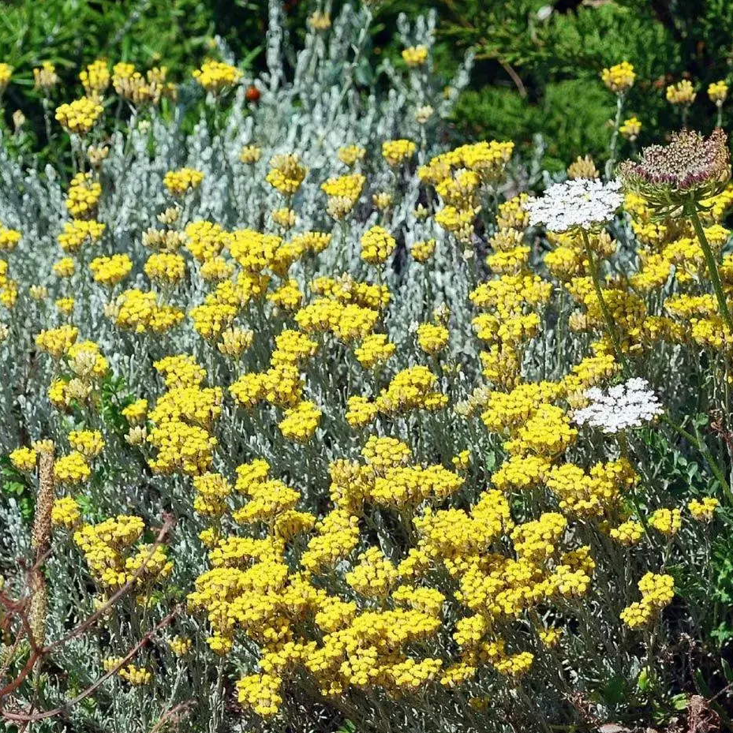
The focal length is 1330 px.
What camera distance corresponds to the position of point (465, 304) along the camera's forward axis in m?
4.09

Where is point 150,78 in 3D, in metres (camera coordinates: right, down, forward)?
(-0.71, -0.94, 4.36)

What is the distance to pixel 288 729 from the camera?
11.1 ft

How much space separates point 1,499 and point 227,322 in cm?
95

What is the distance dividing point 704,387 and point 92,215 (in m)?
2.23

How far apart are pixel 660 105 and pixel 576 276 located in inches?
65.1

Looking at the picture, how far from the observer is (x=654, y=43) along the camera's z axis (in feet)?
15.9

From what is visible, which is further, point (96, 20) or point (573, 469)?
point (96, 20)

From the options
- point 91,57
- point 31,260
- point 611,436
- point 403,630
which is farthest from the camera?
point 91,57

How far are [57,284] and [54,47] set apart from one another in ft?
4.52

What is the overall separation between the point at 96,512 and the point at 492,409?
1042 millimetres

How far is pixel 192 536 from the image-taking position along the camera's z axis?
136 inches

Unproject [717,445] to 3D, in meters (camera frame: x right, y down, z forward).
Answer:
(0.91, 0.20, 3.46)

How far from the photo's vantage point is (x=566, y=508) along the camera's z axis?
9.51 feet

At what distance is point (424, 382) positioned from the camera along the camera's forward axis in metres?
3.17

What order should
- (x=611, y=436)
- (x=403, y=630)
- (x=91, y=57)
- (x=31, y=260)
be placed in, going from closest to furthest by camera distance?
(x=403, y=630)
(x=611, y=436)
(x=31, y=260)
(x=91, y=57)

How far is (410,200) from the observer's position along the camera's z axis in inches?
181

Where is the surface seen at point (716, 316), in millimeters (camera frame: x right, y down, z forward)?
(833, -120, 3168)

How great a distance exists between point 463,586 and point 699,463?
0.91 m

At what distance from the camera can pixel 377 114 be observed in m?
5.35

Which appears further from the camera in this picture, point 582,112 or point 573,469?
point 582,112

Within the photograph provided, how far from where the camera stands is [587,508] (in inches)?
113
